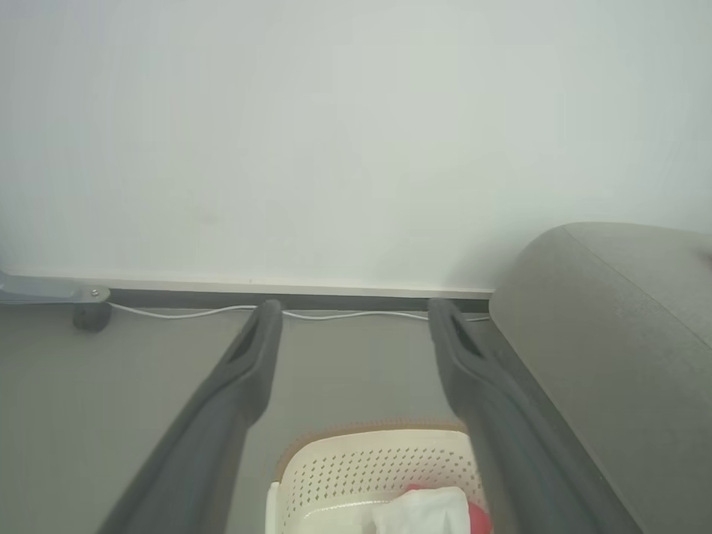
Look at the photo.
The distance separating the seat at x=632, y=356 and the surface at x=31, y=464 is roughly 815 mm.
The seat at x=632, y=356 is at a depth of 464 mm.
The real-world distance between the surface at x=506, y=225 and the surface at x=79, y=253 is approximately 842 mm.
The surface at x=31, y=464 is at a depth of 461 mm.
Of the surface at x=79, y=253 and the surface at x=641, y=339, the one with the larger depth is the surface at x=79, y=253.
